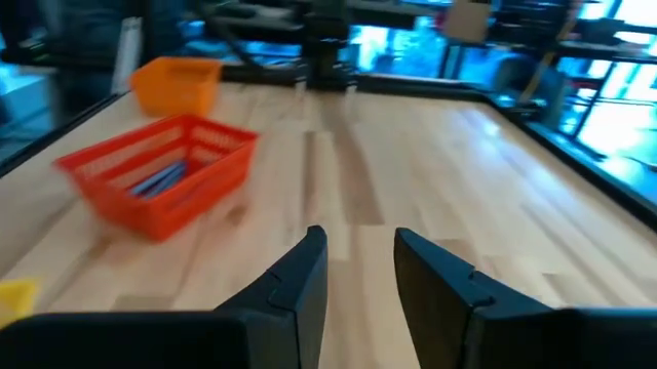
Query: Tell me the sideways offset of the yellow basket at 16,290 relative to the end effector. Round it.
Result: That's 18 centimeters to the left.
Query: What's the lateral misalignment of the red basket at 110,165 relative to the jaws? Round it.
Result: Approximately 23 centimeters to the left.
Query: In the end effector frame, what up/down move lines me up with the yellow basket at 16,290? Round it.
Result: That's 6 centimeters down, gripper frame.
Query: What is the remaining forward travel for the fingers to reach the yellow basket at 16,290? Round it.
Result: 5 centimeters ahead.
